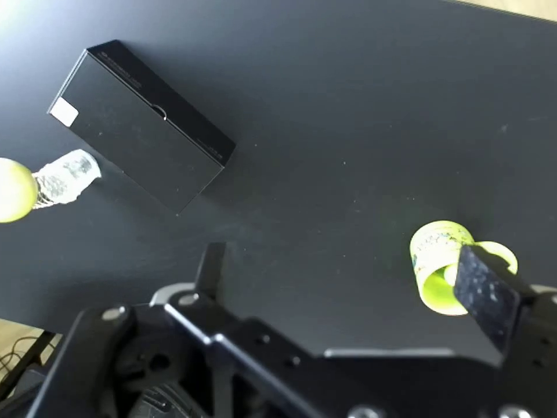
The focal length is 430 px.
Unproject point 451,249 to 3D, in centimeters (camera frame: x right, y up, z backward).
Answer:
(21.2, -5.0, -53.0)

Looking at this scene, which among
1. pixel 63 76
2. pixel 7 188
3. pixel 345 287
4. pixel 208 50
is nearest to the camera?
pixel 7 188

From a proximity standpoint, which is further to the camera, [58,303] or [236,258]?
[58,303]

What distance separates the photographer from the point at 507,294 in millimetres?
129

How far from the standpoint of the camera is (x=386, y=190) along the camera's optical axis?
0.58 metres

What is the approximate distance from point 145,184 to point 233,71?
0.18 m

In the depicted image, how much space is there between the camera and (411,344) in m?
0.72

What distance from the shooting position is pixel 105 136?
1.665 ft

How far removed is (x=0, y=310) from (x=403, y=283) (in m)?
0.75

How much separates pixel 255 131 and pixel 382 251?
25.5cm

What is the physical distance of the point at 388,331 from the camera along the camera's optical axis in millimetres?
709

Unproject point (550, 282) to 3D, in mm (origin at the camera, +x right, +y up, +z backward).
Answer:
(389, -105, -624)

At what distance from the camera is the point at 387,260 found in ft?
2.10

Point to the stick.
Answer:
(450, 274)

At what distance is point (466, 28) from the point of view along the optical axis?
1.562 feet

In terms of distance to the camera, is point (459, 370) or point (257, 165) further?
point (257, 165)

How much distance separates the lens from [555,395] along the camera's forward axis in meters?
0.08

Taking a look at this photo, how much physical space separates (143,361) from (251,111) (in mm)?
472
